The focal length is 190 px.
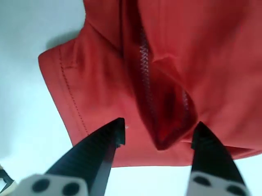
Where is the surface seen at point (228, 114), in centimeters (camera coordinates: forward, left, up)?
(13.9, -7.4, -1.4)

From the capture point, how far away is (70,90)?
138mm

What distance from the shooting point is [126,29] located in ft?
0.380

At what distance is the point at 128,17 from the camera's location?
0.112 metres

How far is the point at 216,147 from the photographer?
100 mm

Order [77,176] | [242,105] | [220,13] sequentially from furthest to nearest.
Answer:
[242,105] > [220,13] > [77,176]

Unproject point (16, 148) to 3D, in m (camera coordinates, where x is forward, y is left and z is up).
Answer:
(0.170, 0.102, -0.048)

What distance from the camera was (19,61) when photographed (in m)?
0.132

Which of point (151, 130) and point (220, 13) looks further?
point (151, 130)

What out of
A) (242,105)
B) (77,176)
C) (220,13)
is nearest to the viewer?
(77,176)

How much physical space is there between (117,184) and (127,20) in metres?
0.152

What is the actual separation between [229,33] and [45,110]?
0.469 feet

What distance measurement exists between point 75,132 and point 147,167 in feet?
0.243

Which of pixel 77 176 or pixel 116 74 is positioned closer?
pixel 77 176

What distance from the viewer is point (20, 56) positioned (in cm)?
13.0

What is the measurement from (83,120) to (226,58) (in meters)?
0.113

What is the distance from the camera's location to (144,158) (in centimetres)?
16.8

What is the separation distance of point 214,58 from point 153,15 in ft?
0.163

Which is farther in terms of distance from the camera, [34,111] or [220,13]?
[34,111]

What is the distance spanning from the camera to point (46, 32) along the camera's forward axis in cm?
12.3

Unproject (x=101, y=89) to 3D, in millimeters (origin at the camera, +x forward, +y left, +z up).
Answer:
(135, 20, 4)

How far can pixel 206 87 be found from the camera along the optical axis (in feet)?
0.433

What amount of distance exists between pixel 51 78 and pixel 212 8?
0.376 ft
